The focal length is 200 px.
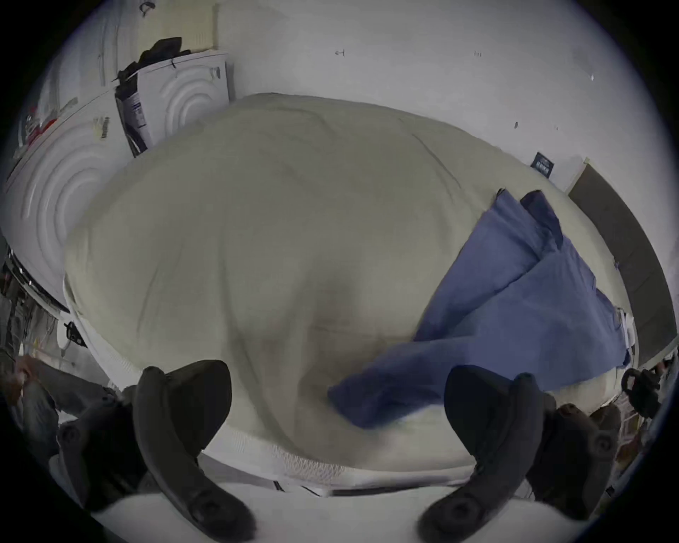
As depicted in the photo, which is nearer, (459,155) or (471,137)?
(459,155)

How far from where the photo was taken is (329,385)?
0.130 m

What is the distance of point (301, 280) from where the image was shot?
17.2 centimetres

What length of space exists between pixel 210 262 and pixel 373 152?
1.054 feet

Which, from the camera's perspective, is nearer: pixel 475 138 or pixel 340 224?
pixel 340 224

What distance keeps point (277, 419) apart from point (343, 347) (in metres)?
0.074

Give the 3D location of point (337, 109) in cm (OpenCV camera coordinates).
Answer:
(-0.8, -54.7, 52.8)

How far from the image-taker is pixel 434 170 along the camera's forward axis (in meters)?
0.314

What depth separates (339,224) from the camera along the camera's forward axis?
21.2cm

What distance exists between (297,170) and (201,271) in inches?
7.65

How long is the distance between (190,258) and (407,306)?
8.69 inches

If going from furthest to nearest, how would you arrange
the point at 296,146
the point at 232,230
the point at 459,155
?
the point at 459,155 → the point at 296,146 → the point at 232,230

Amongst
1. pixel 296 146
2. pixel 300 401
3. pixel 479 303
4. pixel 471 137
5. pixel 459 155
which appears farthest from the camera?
pixel 471 137

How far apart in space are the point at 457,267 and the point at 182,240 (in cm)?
31.1

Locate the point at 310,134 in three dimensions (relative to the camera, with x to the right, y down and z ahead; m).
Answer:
(-0.063, -0.290, 0.357)

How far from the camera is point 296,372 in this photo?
0.435 feet

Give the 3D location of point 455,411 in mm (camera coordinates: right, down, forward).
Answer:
(50, 60, 64)

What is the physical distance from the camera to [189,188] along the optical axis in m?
0.239

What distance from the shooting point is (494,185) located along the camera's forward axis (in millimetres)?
337

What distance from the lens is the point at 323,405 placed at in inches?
4.80

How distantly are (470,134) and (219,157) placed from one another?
105.9 centimetres

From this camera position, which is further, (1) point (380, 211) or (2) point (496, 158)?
(2) point (496, 158)

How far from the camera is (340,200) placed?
0.234 m
